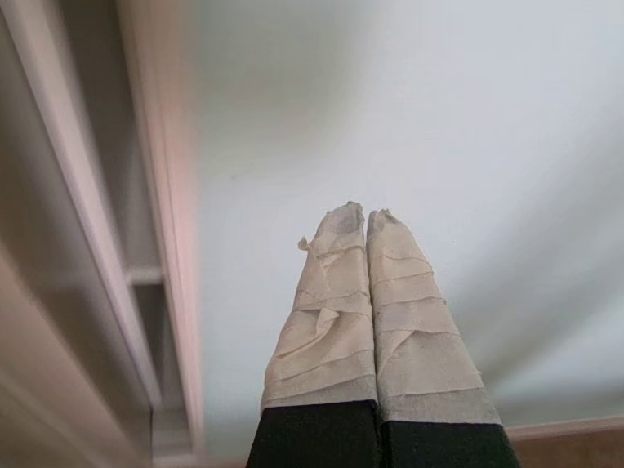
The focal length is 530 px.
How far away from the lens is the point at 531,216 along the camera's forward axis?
0.325 meters

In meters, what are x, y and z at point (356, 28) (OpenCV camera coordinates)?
(0.016, -0.074, 0.195)

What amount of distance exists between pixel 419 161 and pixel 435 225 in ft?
0.213

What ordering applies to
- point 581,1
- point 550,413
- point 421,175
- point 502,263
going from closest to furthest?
point 581,1, point 421,175, point 502,263, point 550,413

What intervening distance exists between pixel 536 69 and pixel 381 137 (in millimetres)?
70

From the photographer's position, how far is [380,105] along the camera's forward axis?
0.231 m

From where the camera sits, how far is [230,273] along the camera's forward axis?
1.089ft

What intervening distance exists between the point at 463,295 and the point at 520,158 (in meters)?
0.162

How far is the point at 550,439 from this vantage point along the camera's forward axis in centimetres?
105.7

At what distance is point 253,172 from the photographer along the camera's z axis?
252mm

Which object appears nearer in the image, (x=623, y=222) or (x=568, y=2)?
(x=568, y=2)

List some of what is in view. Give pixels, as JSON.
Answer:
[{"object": "white wardrobe jamb", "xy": [53, 190]}]

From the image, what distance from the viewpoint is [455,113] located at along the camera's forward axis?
24.0 cm

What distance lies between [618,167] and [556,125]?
0.202ft

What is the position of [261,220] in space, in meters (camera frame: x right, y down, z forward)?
(-0.027, -0.008, 0.288)

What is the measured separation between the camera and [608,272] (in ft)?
1.333

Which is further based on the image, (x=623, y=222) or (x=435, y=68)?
(x=623, y=222)

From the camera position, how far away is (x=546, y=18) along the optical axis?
0.664ft
